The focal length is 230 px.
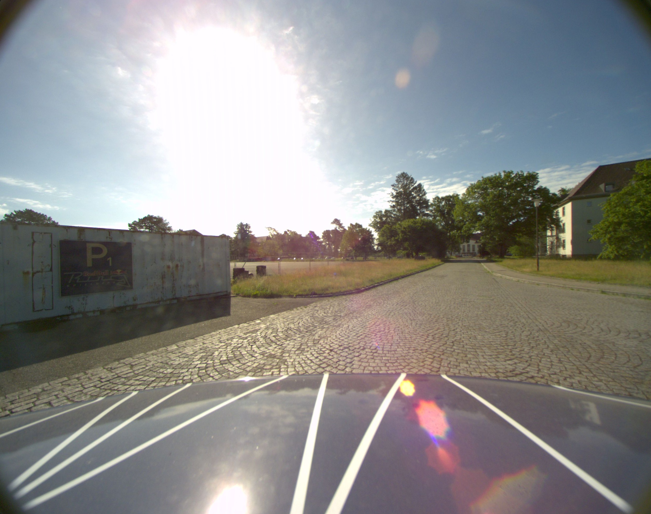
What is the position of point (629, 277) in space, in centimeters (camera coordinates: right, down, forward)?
(1347, 82, 1019)

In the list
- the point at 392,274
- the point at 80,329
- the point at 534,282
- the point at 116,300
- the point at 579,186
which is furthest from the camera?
the point at 579,186

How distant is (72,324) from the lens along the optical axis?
618cm

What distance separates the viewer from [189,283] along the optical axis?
8728 millimetres

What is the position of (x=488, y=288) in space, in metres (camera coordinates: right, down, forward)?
(7.68, 1.37, 10.84)

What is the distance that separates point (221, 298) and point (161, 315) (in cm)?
280

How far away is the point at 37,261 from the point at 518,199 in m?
54.5

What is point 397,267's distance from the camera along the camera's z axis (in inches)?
870

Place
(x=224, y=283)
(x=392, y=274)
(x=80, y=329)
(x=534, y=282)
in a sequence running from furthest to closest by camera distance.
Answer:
(x=392, y=274), (x=534, y=282), (x=224, y=283), (x=80, y=329)

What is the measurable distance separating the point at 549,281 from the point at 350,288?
1120cm

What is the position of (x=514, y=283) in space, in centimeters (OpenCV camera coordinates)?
(1043, 132, 1267)

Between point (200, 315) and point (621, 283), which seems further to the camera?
point (621, 283)

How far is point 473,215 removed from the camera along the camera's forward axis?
1907 inches

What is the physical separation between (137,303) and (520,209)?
182 ft

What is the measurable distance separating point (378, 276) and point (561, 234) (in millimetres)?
59415

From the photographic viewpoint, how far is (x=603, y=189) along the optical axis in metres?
43.1

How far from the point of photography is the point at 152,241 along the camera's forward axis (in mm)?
7751

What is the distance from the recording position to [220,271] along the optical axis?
974 cm

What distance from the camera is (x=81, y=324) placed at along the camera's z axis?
6301 mm

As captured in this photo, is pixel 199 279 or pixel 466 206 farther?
pixel 466 206

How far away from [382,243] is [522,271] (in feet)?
146

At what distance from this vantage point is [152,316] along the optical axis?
274 inches

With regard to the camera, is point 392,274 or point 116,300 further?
point 392,274
